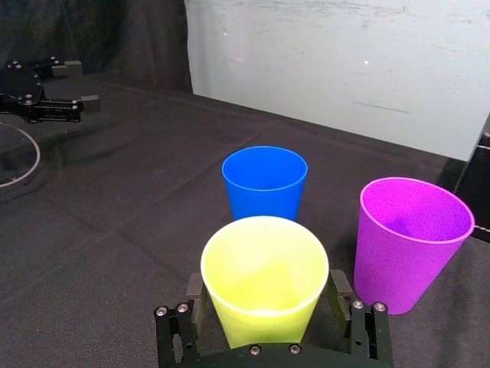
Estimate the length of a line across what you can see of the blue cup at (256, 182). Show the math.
Actual size ≈ 5.5 cm
Edge pixels: (225, 182), (303, 183)
Size in pixels = √((303 - 225)² + (183 - 182)²) = 78 px
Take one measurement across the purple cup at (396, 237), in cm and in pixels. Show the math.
Actual size ≈ 5.8 cm
Edge pixels: (360, 208), (439, 271)
Size in pixels = √((439 - 360)² + (271 - 208)²) = 101 px
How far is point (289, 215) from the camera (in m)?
0.227
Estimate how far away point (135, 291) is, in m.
0.234
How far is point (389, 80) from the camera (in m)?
0.623
